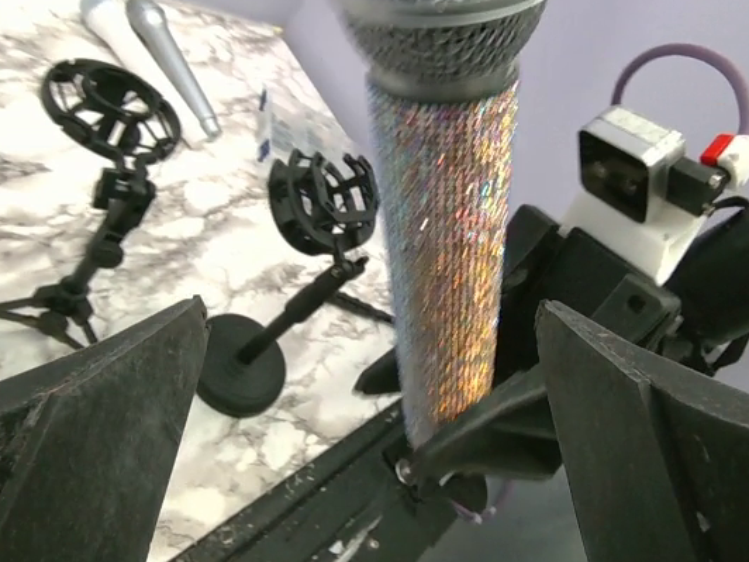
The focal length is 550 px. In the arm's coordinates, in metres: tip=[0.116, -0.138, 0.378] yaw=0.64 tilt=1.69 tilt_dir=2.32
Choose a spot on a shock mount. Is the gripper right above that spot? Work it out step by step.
Shock mount: at (100, 104)
Spot straight below the gripper: below the picture
Gap right in the picture ≈ -0.107 m
Gap up in the picture ≈ 0.240 m
Picture right, in the arm's axes = (cos(yaw), sin(yaw)) = (cos(0.64), sin(0.64)) = (0.802, 0.597)
Picture up, in the arm's axes = (-sin(yaw), cos(yaw)) = (-0.597, 0.802)
Move = gap right × picture right + gap up × picture up = -0.107 × (0.802, 0.597) + 0.240 × (-0.597, 0.802) = (-0.229, 0.129) m
Goal = tip + move = (0.116, -0.138) + (-0.229, 0.129) = (-0.113, -0.009) m
Length of the move = √((-0.229)² + 0.129²) = 0.263 m
Lined up (within 0.02 m)? 0.263 ≥ 0.02, so no
